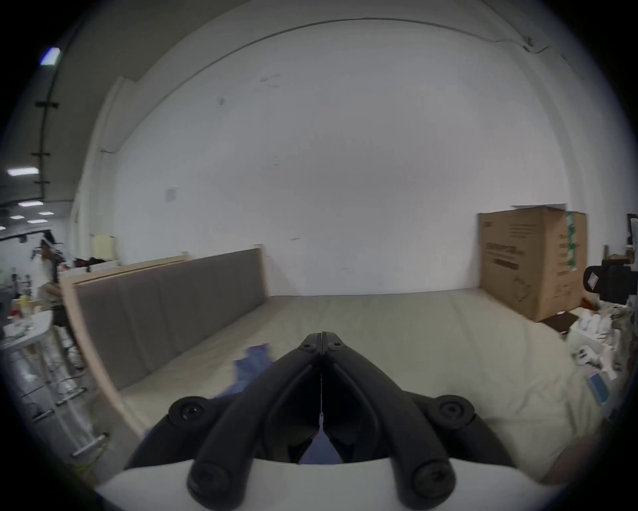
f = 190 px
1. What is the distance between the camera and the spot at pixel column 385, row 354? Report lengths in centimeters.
Around 54.7 cm
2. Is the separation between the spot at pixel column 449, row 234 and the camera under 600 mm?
No
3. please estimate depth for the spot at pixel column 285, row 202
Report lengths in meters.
Around 1.254 m
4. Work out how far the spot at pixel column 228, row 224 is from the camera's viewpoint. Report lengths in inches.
Around 54.5 in
